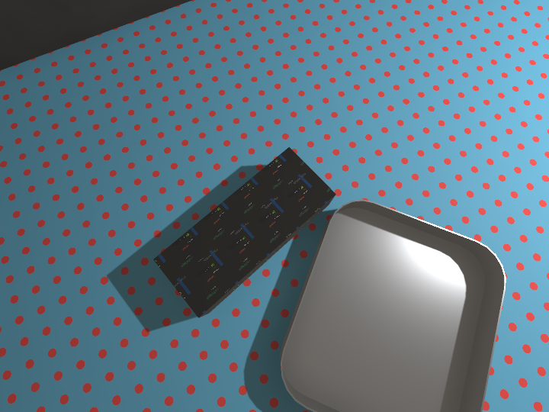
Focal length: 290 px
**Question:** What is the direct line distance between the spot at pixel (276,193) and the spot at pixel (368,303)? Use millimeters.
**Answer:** 223 mm

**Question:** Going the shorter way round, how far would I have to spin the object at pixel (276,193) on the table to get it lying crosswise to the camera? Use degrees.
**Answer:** 42°

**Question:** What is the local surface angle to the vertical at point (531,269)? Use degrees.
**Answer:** 90°

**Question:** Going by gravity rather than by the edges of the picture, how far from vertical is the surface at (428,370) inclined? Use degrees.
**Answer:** 90°

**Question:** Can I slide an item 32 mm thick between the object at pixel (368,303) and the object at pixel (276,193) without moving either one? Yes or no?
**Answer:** no

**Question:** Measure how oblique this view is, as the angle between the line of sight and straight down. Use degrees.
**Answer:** 15°

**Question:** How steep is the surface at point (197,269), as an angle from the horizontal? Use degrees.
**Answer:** 0°

